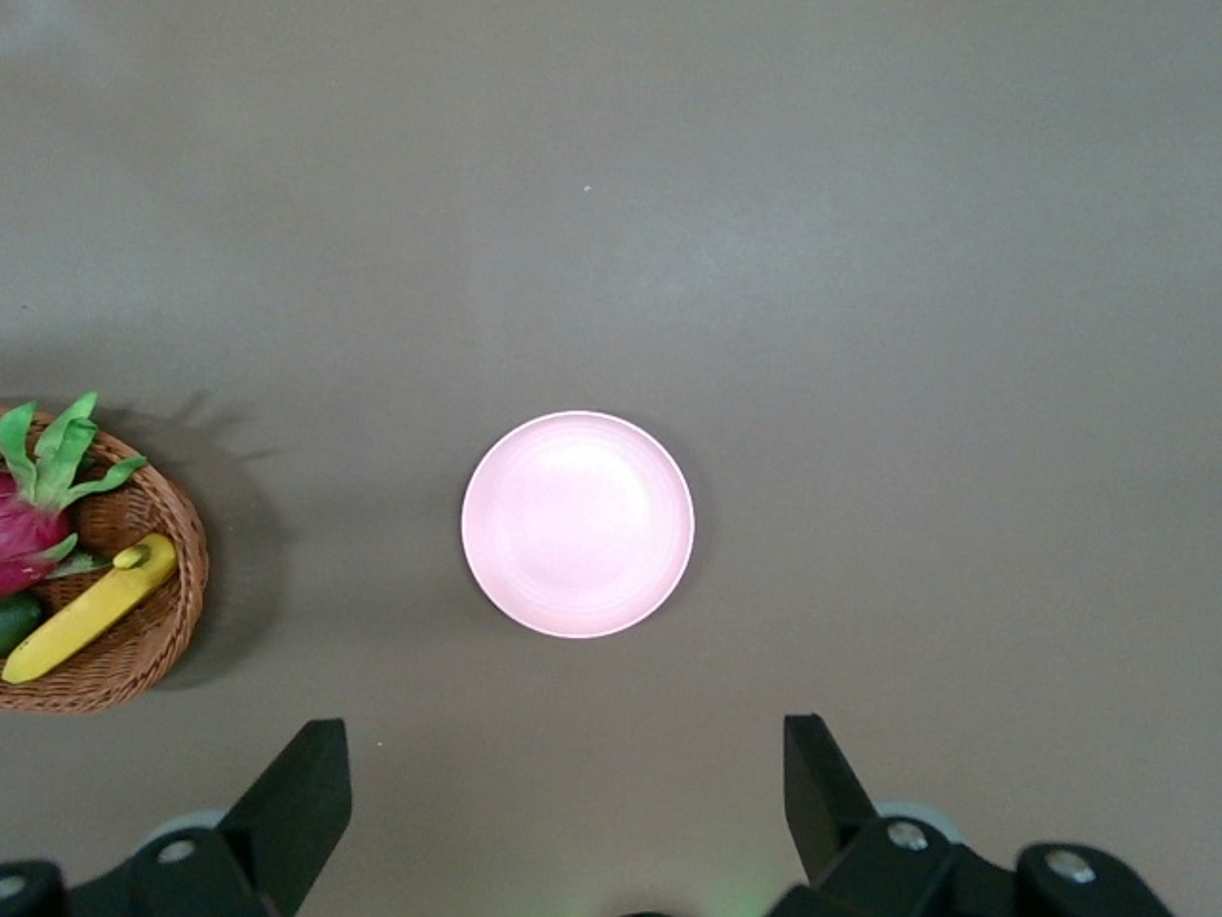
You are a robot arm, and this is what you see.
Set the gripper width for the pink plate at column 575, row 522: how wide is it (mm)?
I'd put it at 199 mm.
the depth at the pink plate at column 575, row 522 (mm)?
About 644 mm from the camera.
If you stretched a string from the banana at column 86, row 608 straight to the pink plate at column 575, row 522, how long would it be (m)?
roughly 0.402 m
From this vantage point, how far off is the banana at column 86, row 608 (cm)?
Roughly 59.2 cm from the viewpoint.
